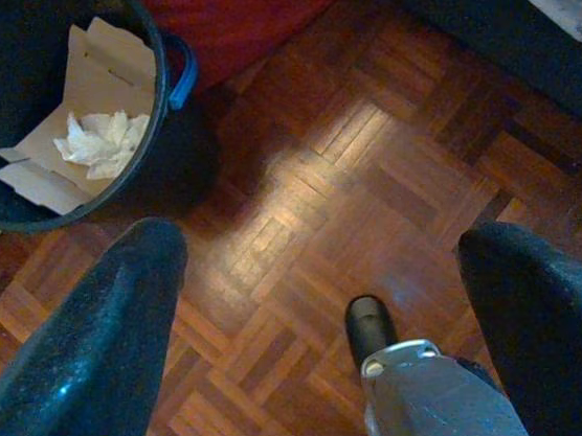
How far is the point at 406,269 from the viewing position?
0.627 meters

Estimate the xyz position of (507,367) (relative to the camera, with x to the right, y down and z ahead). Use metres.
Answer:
(0.043, 0.030, 0.083)

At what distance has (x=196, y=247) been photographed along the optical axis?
0.675 metres

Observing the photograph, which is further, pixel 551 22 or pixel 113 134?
pixel 113 134

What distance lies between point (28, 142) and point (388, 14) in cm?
56.8

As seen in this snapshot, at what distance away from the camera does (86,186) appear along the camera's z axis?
1.841 feet

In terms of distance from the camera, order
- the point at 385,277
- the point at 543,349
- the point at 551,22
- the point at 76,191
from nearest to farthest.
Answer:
1. the point at 543,349
2. the point at 551,22
3. the point at 76,191
4. the point at 385,277

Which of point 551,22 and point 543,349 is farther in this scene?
point 551,22

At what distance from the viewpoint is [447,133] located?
64.3 centimetres

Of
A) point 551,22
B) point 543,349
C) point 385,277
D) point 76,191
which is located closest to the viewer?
point 543,349

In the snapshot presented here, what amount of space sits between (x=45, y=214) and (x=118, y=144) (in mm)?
125

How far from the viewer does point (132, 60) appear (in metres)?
0.513

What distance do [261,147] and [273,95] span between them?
0.297ft

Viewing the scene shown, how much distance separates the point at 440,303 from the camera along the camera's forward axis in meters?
0.616

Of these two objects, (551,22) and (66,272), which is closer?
(551,22)

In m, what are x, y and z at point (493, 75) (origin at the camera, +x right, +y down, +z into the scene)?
(0.313, -0.220, 0.641)

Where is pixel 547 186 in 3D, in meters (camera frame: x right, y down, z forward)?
(0.381, -0.047, 0.615)

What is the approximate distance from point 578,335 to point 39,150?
0.632 metres

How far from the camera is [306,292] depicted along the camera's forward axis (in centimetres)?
64.3

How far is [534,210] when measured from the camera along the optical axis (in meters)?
0.614

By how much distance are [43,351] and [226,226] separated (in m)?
0.620

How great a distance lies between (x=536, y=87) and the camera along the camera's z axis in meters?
0.606

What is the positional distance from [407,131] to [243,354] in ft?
1.414
